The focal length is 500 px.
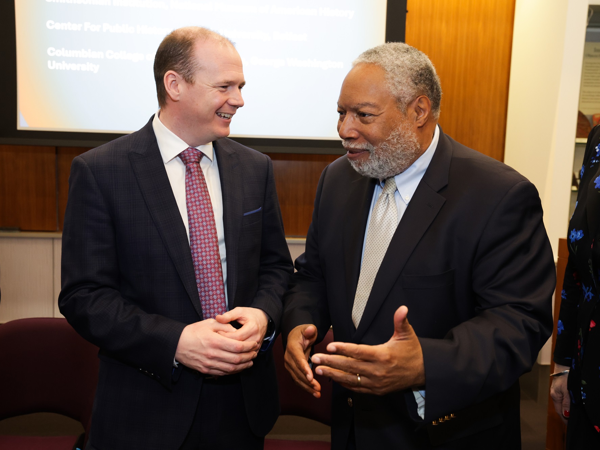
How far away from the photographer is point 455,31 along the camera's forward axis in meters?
4.34

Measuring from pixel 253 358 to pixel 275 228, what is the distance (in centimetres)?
50

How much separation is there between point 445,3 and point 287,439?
12.1 ft

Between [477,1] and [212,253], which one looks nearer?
[212,253]

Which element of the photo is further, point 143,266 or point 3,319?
point 3,319

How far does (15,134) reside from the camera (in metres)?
4.10

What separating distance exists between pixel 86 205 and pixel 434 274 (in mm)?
1069

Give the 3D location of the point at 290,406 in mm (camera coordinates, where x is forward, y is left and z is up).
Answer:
(2285, 42, -821)

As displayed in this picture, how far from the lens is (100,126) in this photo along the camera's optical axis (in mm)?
4115

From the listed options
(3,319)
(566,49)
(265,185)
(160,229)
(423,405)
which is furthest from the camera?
(3,319)

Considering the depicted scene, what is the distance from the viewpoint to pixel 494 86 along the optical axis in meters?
4.44

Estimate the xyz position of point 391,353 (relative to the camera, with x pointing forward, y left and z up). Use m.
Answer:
(1.15, -0.21, -0.29)

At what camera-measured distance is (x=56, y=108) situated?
4.08 m

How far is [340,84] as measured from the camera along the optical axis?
164 inches

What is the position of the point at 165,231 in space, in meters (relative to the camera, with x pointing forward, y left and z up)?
(1.59, 0.42, -0.02)

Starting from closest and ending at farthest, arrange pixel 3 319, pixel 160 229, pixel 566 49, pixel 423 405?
pixel 423 405 → pixel 160 229 → pixel 566 49 → pixel 3 319

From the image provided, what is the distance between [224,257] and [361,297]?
492mm

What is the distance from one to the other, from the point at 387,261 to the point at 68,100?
3546mm

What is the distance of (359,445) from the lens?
1479mm

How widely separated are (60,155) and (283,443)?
3.21 metres

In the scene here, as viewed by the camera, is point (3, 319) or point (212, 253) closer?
point (212, 253)

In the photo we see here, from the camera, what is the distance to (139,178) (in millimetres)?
1616

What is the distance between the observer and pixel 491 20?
14.3ft
